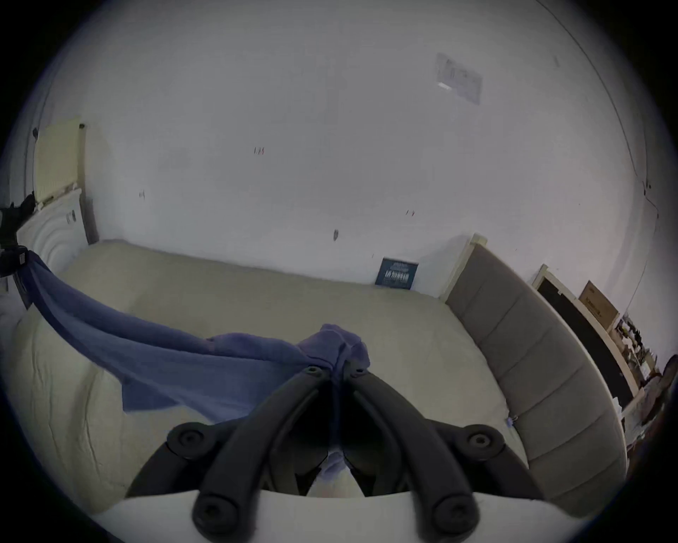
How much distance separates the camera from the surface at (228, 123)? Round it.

Maybe 20 in.

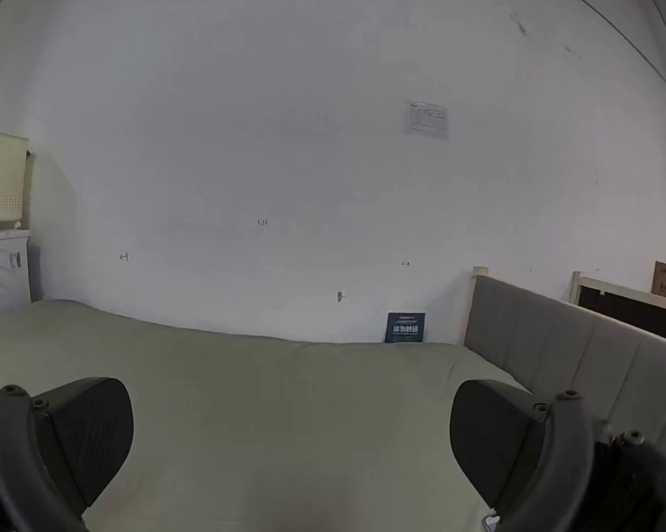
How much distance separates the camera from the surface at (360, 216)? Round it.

Maybe 46 in.

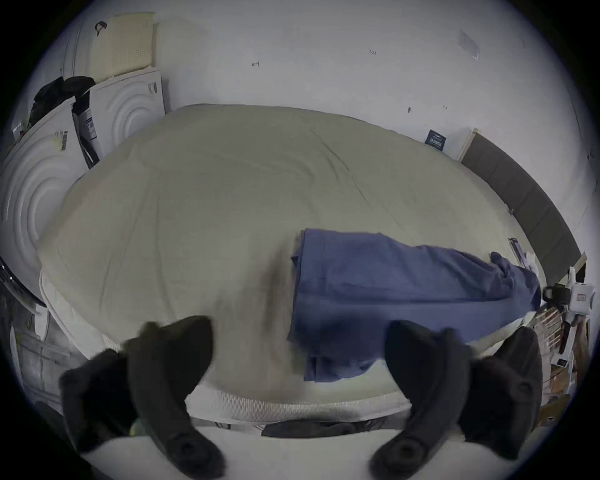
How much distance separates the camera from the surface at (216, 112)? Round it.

Maybe 25 in.

